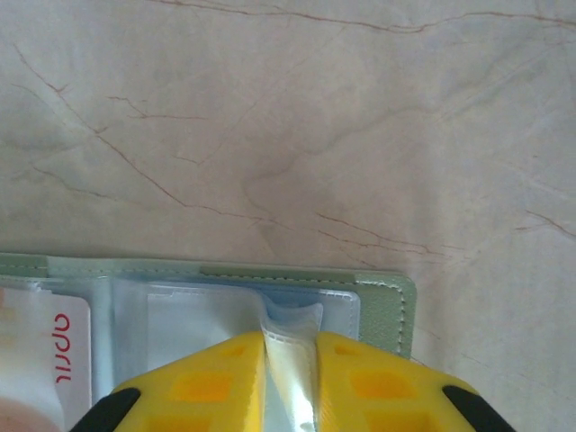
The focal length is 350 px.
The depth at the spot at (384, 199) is 3.6 inches.
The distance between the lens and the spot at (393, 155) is 3.6 inches.
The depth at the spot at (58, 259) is 3.9 inches.
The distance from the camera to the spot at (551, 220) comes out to 3.6 inches.
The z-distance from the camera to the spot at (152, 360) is 3.9 inches.
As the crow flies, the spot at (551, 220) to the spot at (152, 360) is 4.5 inches.
